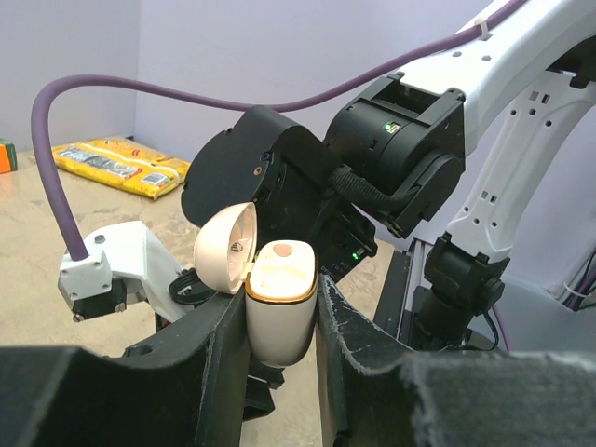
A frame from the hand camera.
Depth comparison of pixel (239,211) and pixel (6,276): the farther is pixel (6,276).
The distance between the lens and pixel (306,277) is 11.5 centimetres.
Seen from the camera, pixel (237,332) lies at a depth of 10.0 centimetres.
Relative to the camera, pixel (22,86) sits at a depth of 63.2 centimetres.
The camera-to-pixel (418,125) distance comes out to 20.6 centimetres.
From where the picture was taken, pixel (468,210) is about 40.6 centimetres away.
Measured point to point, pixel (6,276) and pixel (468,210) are 52.3 centimetres apart.
